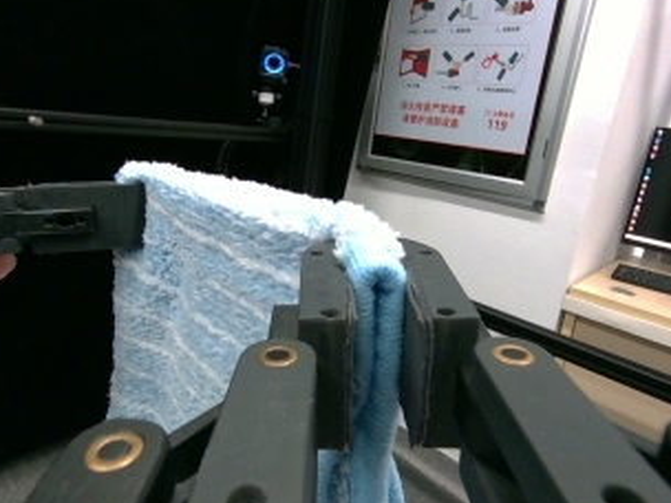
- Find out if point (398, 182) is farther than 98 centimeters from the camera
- yes
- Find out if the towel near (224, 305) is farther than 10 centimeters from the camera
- yes
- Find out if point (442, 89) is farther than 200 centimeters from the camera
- no
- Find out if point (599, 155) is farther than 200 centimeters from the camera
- no
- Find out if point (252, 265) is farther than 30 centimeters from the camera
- no
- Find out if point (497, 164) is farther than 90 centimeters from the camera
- yes
